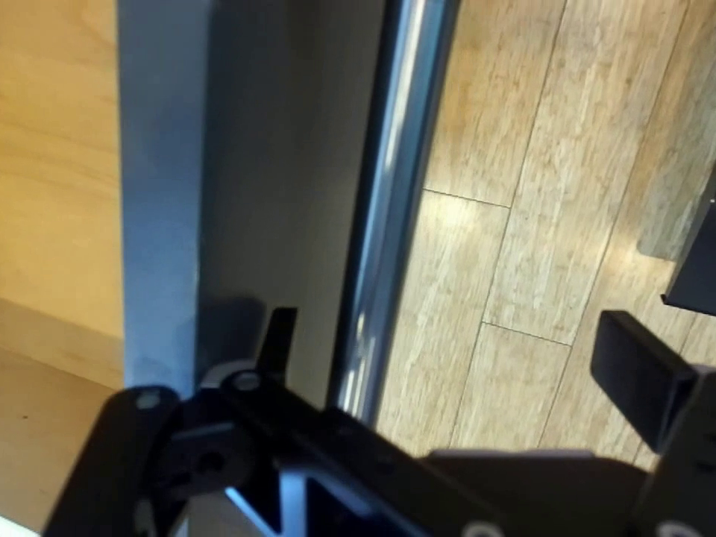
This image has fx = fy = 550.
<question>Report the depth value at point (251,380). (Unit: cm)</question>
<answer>12</answer>
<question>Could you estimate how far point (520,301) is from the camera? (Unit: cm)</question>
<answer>82</answer>
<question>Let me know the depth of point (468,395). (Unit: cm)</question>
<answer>90</answer>
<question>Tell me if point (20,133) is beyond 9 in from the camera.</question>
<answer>yep</answer>
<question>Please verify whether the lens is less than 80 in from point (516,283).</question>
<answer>yep</answer>
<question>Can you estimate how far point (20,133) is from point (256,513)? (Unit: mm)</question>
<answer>261</answer>
